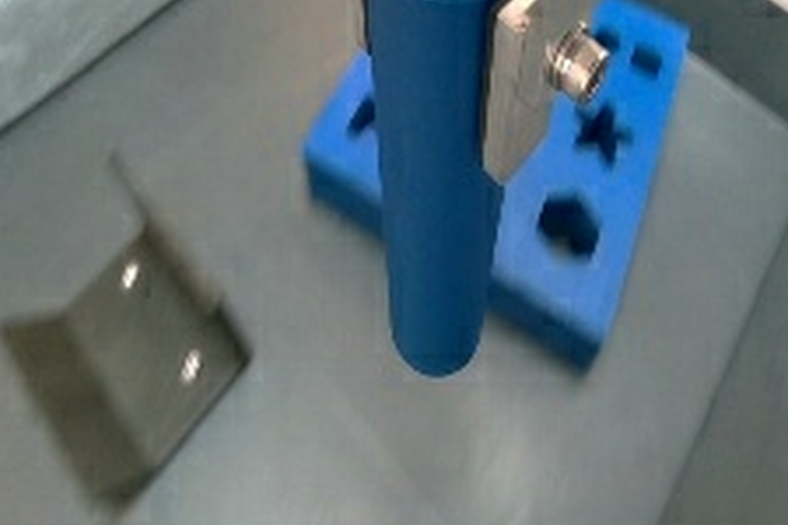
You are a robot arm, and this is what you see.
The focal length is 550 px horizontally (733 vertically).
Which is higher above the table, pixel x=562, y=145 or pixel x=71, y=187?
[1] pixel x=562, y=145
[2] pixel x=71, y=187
1
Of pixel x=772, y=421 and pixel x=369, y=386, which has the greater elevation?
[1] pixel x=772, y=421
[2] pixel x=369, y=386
1
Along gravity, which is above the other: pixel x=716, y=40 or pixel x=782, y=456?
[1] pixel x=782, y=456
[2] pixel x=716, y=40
1
